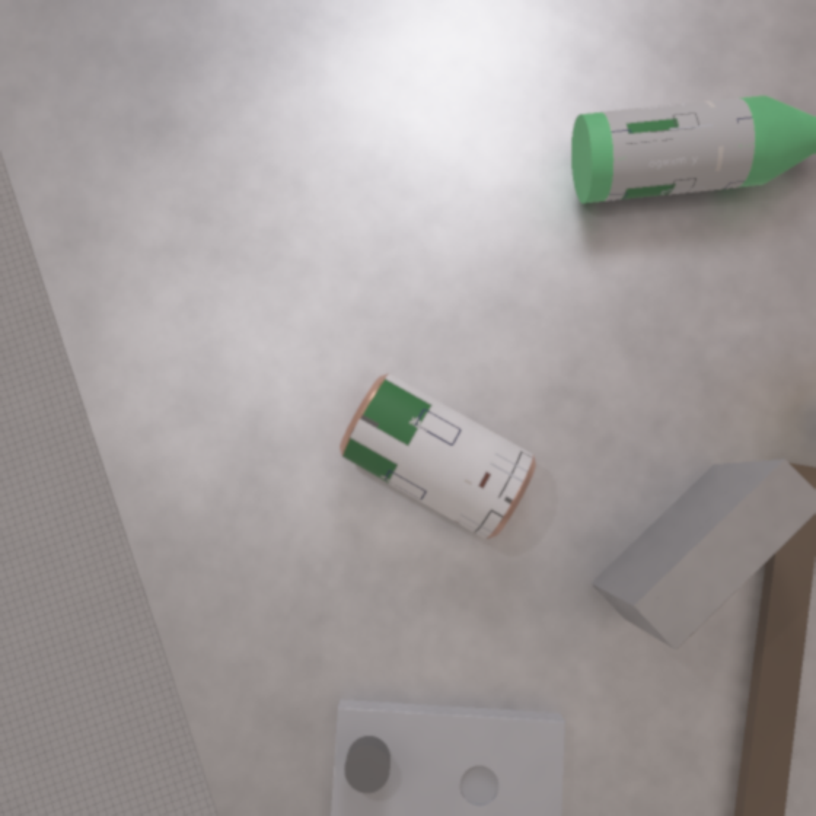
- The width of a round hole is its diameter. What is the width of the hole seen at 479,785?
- 2.6 cm
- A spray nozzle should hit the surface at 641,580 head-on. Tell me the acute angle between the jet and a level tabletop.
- 0 degrees
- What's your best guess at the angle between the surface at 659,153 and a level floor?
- 25 degrees
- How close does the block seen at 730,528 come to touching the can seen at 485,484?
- 8.0 cm
